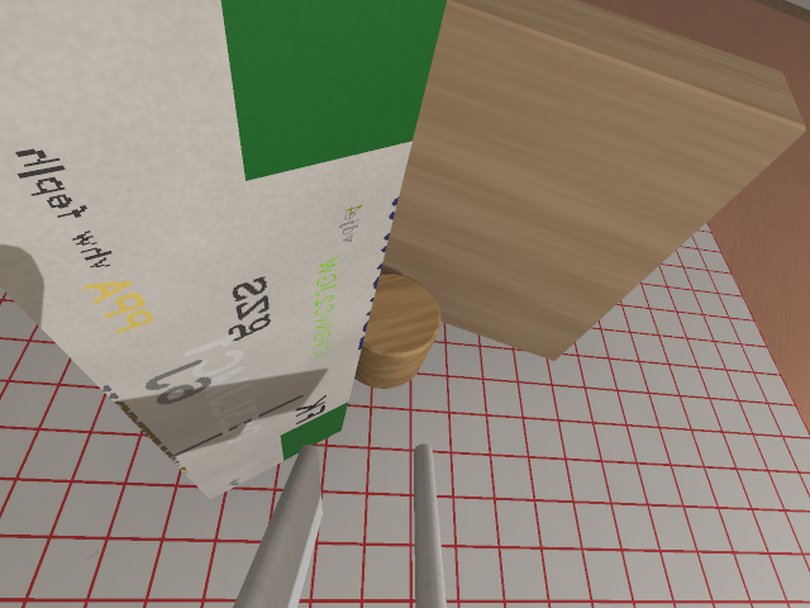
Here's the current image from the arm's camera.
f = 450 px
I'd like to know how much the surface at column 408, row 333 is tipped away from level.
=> 0°.
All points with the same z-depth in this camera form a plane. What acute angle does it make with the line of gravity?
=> 56°.
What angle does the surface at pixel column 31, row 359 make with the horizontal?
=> 0°.
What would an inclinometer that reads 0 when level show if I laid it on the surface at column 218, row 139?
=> 90°.
